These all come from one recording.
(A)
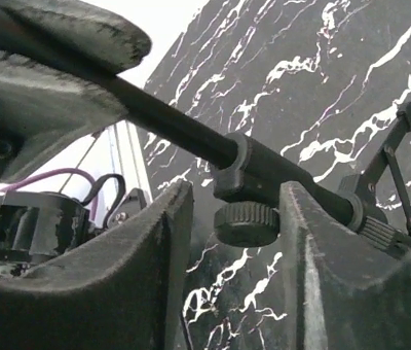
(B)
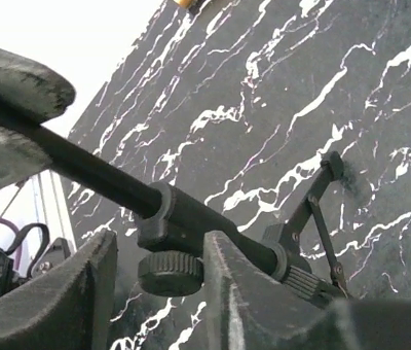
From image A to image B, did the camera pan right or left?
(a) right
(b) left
a

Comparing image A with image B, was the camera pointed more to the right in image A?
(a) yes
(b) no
b

